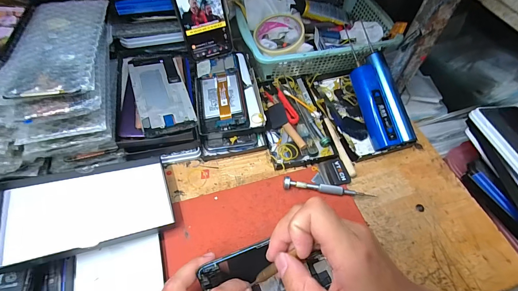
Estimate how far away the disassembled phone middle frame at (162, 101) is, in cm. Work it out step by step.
Opposite edges: (152, 58), (171, 133)
Real span parallel to the image plane ≈ 11.2 cm
Apparent span = sqrt((171 - 152)^2 + (133 - 58)^2) = 77 px
Focal length ≈ 290 px
Distance from the camera = focal length * real span / apparent span = 290 * 11.2 / 77 = 42.2 cm
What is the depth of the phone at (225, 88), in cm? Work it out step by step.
Opposite edges: (216, 58), (225, 131)
Real span parallel to the image plane ≈ 12.0 cm
Apparent span = sqrt((225 - 216)^2 + (131 - 58)^2) = 74 px
Distance from the camera = focal length * real span / apparent span = 290 * 12.0 / 74 = 47.0 cm
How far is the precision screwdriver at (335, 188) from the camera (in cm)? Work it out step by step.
Opposite edges: (283, 185), (376, 196)
Real span parallel to the image plane ≈ 12.8 cm
Apparent span = sqrt((376 - 283)^2 + (196 - 185)^2) = 94 px
Distance from the camera = focal length * real span / apparent span = 290 * 12.8 / 94 = 39.5 cm
